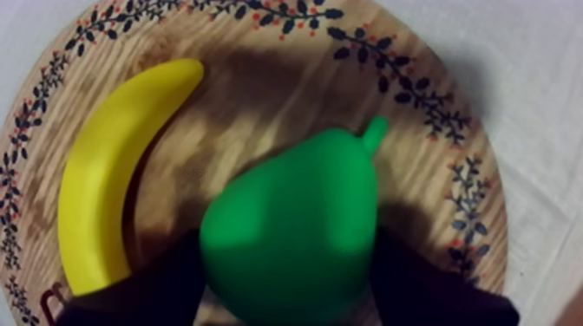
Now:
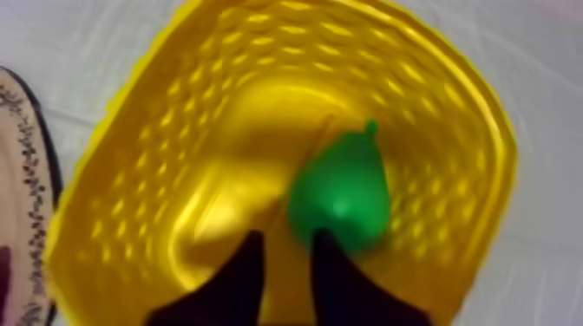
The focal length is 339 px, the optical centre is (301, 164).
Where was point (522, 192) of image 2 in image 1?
out of view
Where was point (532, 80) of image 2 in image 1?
out of view
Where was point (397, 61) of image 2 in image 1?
out of view
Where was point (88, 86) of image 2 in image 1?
[552, 143]
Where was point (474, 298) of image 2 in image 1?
out of view
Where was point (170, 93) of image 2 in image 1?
out of view
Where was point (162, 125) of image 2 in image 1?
out of view
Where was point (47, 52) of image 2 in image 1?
[482, 41]
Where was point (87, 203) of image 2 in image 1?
out of view
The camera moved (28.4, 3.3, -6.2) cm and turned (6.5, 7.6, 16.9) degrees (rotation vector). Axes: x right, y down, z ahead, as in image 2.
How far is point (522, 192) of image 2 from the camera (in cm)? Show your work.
In image 1: out of view, so can't triangulate
Depth ≈ 24.9 cm
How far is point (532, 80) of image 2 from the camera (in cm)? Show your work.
In image 1: out of view, so can't triangulate
Depth ≈ 26.6 cm
